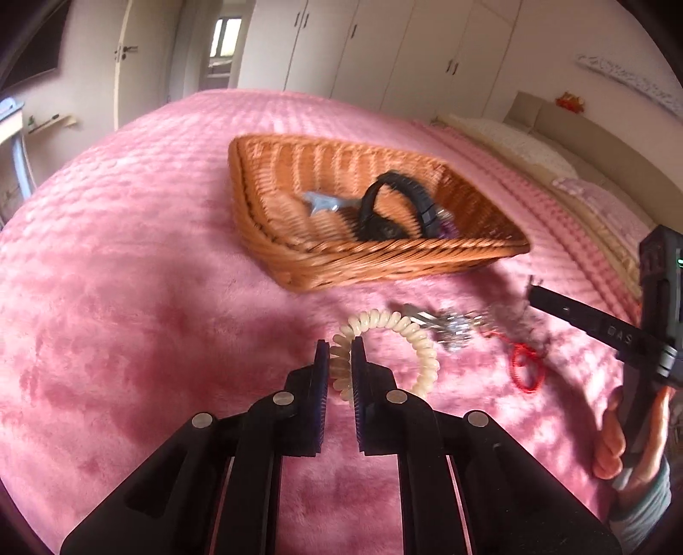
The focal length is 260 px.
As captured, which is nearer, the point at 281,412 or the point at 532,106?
the point at 281,412

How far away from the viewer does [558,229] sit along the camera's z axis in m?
0.55

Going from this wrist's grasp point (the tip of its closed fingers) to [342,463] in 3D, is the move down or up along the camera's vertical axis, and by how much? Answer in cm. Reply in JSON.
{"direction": "down", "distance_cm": 5.3}

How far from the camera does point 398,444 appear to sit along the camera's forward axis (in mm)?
64

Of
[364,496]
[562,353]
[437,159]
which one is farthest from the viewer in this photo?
[437,159]

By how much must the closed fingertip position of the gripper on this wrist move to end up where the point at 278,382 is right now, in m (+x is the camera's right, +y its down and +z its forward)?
(-0.033, 0.018, -0.001)

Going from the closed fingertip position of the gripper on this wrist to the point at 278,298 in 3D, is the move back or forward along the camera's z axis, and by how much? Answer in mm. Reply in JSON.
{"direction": "forward", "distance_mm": 39}

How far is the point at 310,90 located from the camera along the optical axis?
1.57m

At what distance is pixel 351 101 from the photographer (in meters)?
1.69

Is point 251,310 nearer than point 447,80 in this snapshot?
Yes

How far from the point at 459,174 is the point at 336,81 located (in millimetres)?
1843

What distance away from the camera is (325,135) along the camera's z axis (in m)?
0.48

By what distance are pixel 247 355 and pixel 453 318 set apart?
0.14 meters

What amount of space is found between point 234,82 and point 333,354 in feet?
7.63

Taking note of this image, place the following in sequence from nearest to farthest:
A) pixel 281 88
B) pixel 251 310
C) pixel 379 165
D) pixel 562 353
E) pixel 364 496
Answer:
1. pixel 364 496
2. pixel 251 310
3. pixel 562 353
4. pixel 379 165
5. pixel 281 88

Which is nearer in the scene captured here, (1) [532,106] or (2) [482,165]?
(2) [482,165]

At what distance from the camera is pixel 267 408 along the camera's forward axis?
0.07m

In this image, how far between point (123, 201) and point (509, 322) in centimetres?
41.4

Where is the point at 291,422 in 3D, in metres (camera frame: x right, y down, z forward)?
(-0.014, 0.041, 0.068)

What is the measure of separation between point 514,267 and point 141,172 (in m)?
0.51

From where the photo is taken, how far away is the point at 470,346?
0.18 meters

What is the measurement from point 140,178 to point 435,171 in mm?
389

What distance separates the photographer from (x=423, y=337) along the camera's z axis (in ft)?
0.44

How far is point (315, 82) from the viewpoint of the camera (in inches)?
60.19

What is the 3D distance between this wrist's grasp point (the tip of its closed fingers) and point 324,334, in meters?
0.03

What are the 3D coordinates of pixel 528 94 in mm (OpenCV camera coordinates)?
(1304, -1306, 1109)

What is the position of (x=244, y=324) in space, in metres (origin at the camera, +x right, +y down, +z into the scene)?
(-0.058, 0.025, 0.149)
